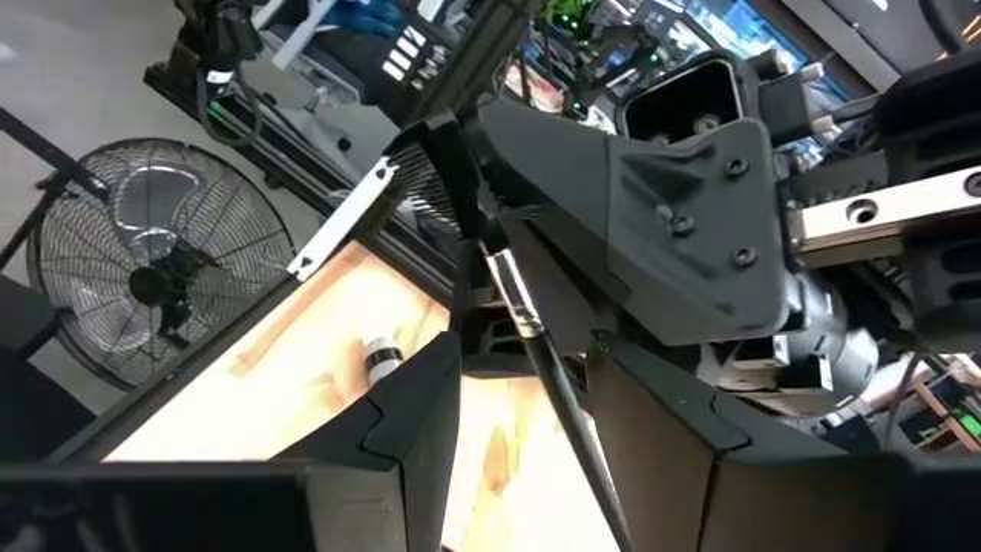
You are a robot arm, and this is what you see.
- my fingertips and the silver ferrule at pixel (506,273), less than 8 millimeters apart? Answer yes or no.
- no
